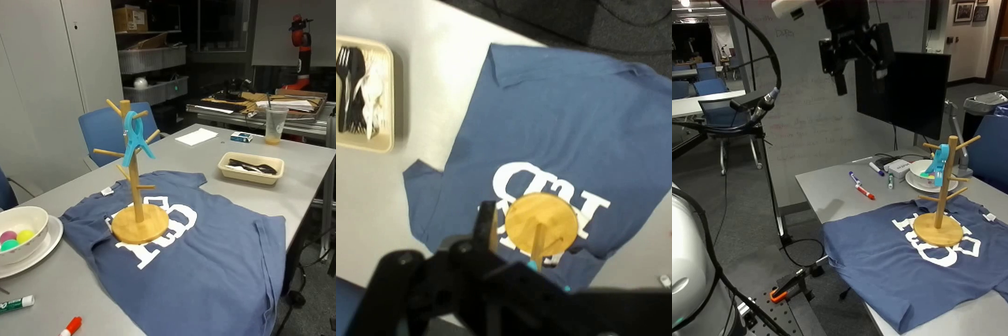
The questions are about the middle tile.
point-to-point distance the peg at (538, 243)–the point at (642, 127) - 31.0 cm
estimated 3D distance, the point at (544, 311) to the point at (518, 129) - 62.8 cm
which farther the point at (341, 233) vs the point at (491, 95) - the point at (341, 233)
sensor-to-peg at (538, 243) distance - 69.1 cm
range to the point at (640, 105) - 64.4 cm
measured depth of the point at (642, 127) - 65.7 cm
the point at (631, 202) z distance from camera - 71.1 cm
